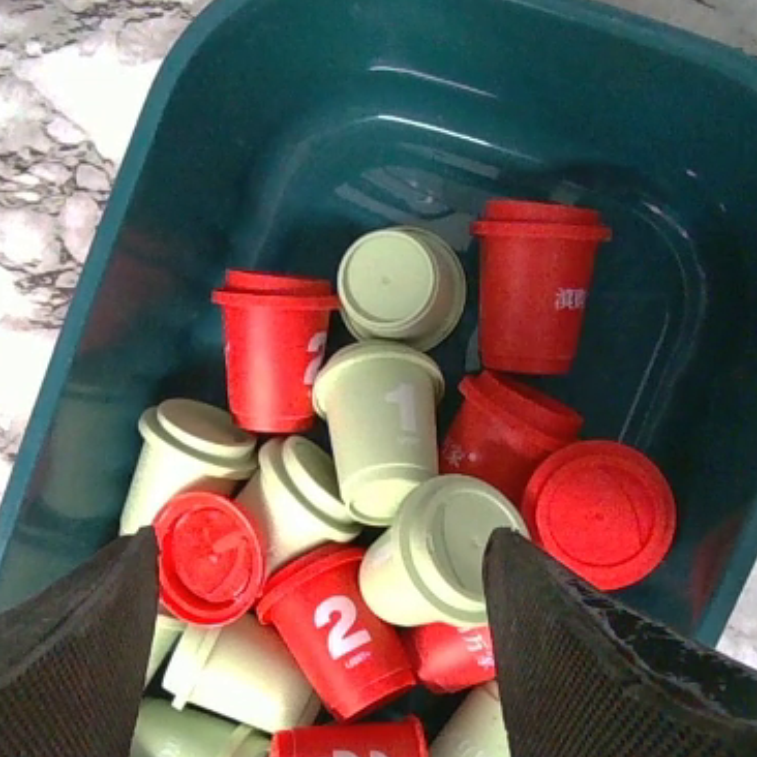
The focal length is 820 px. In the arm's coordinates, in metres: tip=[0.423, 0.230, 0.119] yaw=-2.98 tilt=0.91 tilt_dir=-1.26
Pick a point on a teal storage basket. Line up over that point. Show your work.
Teal storage basket: pixel (743, 226)
Going straight down, the gripper lands at: (363, 529)
Error right in the image ≈ 0.098 m
Error up in the image ≈ 0.077 m
Image right, in the arm's axes = (cos(yaw), sin(yaw)) = (cos(-2.98), sin(-2.98)) = (-0.987, -0.161)
Image up, in the arm's axes = (-sin(yaw), cos(yaw)) = (0.161, -0.987)
Move = error right × image right + error up × image up = 0.098 × (-0.987, -0.161) + 0.077 × (0.161, -0.987) = (-0.084, -0.092) m
New position = tip + move = (0.423, 0.230) + (-0.084, -0.092) = (0.339, 0.138) m
Distance to move = √((-0.084)² + (-0.092)²) = 0.125 m
Lined up before the move (within 0.02 m)? 0.125 ≥ 0.02, so no
